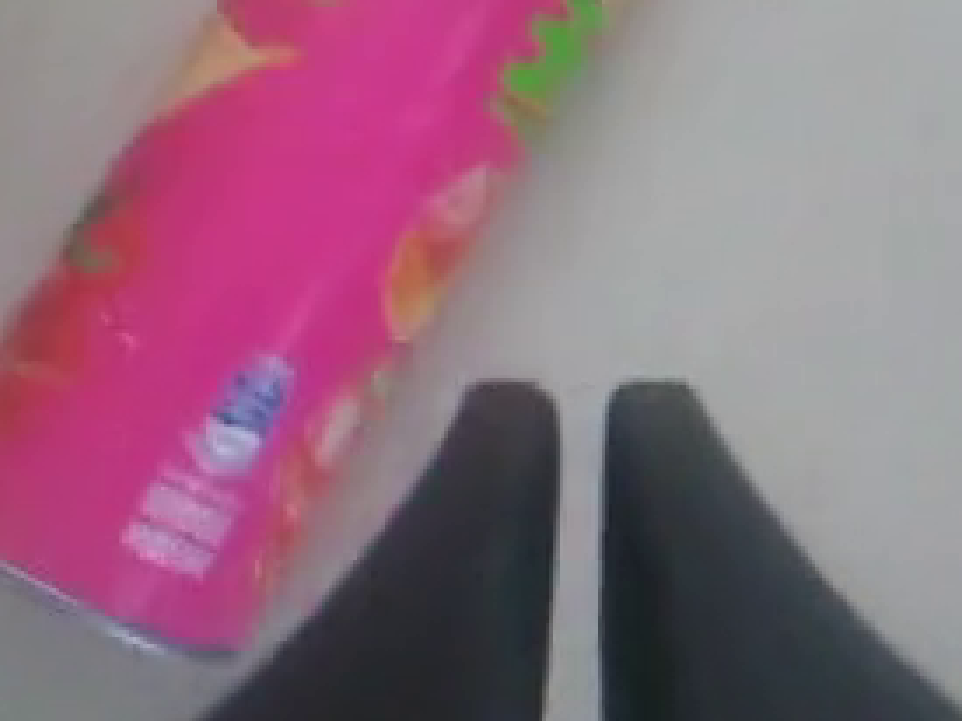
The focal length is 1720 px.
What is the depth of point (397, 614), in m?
0.09
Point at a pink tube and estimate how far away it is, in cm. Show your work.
Pixel: (348, 134)
Edges: (219, 11), (496, 188)
Span in pixels = √((496 − 219)² + (188 − 11)²) = 329 px
Actual span ≈ 5.7 cm
Distance = focal length × actual span ÷ span in pixels = 1720 × 5.7 ÷ 329 = 29.8 cm
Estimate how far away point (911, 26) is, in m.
0.37
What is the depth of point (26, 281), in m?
0.35
